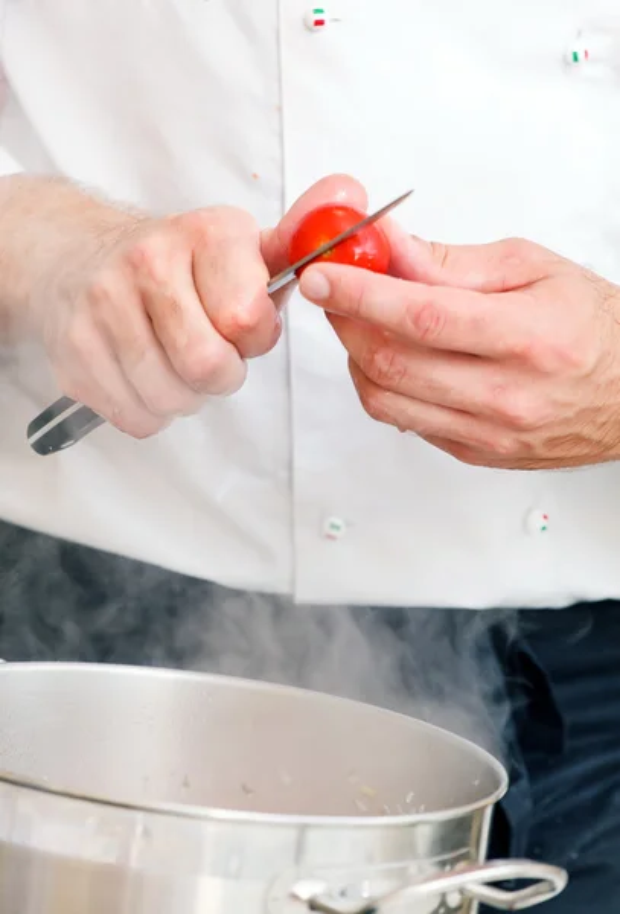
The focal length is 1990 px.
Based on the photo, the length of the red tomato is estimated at 0.036 meters.
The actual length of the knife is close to 0.196 meters.
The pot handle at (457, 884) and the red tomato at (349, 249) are 0.240 meters apart.
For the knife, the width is 0.018 meters.
